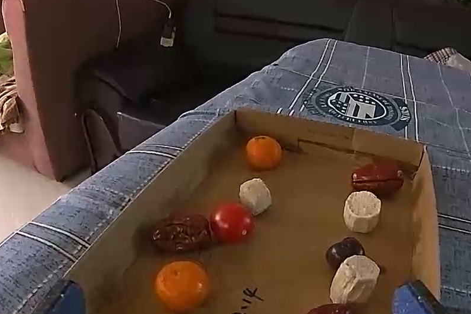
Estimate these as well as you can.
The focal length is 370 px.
> Suppose the picture is mirrored left-to-right. Is the shiny red tomato @ column 233, row 221 then to the left or right of the small dark round fruit @ column 349, row 246?
right
> Rotate this picture by 180°. Which side is the shiny red tomato @ column 233, row 221 on relative to the small dark round fruit @ column 349, row 246, left or right?
right
